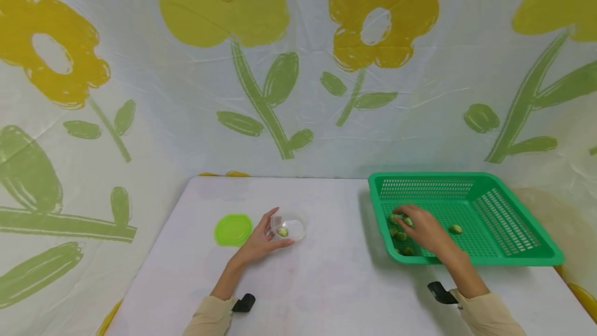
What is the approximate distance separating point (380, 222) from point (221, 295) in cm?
37.3

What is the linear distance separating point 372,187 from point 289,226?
10.10 inches

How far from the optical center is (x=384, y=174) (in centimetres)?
59.5

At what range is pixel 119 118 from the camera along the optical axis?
18.96 inches

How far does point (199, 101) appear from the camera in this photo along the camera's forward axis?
52.0 cm

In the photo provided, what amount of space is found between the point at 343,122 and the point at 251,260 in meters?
0.423

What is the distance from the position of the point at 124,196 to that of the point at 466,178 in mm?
857

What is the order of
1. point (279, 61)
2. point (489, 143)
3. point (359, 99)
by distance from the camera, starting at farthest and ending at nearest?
point (489, 143)
point (359, 99)
point (279, 61)

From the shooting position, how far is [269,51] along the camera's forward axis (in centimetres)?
43.9

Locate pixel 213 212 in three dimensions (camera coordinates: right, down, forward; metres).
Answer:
(-0.252, 0.149, 0.654)

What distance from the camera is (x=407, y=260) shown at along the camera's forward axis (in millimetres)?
445

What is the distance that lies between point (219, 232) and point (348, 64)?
57.0cm

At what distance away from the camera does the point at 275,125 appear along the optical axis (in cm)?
58.0

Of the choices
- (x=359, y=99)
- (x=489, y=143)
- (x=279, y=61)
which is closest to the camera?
(x=279, y=61)

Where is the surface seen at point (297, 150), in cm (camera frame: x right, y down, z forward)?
(-0.1, -5.8, 64.2)

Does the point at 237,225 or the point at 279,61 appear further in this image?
the point at 237,225

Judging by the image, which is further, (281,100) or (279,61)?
(281,100)

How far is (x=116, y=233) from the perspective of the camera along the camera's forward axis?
0.469 meters

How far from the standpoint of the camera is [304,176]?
738 mm

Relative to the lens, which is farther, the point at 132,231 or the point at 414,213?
the point at 132,231

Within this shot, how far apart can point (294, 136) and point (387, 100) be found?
249mm

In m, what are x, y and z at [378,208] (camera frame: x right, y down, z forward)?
(0.192, 0.107, 0.522)

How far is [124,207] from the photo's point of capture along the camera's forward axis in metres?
0.482
